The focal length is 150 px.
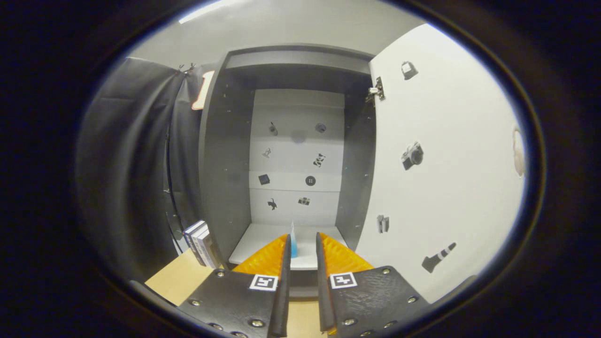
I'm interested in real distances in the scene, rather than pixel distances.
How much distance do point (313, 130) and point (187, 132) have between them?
1.883 feet

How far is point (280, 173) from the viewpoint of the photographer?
0.569 m

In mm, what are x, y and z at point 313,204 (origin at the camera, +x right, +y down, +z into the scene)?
(37, 132, 587)

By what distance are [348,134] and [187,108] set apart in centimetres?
74.3

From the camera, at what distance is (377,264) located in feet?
0.743

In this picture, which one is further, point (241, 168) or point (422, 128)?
point (241, 168)

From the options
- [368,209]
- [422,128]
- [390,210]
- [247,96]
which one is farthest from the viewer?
[247,96]

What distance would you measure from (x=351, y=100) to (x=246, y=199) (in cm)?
54.9

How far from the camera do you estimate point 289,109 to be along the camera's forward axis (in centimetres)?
54.2

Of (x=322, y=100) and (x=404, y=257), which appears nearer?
(x=404, y=257)

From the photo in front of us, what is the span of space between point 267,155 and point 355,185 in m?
0.337

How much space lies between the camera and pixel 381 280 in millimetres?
58

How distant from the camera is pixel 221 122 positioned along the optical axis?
0.306 m

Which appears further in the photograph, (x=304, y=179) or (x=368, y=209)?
(x=304, y=179)

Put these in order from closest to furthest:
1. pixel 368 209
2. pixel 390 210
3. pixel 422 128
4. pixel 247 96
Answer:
pixel 422 128
pixel 390 210
pixel 368 209
pixel 247 96

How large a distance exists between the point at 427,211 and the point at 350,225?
12.29 inches

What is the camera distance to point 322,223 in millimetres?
595

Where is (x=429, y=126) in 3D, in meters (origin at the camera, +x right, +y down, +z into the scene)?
(0.163, -0.072, 0.139)

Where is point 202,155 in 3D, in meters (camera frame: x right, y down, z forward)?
(-0.197, -0.045, 0.251)

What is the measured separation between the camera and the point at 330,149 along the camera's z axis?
22.43 inches

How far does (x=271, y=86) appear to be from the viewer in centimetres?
46.2

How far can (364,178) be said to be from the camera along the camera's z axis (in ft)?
1.201

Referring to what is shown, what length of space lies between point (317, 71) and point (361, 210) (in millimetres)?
421
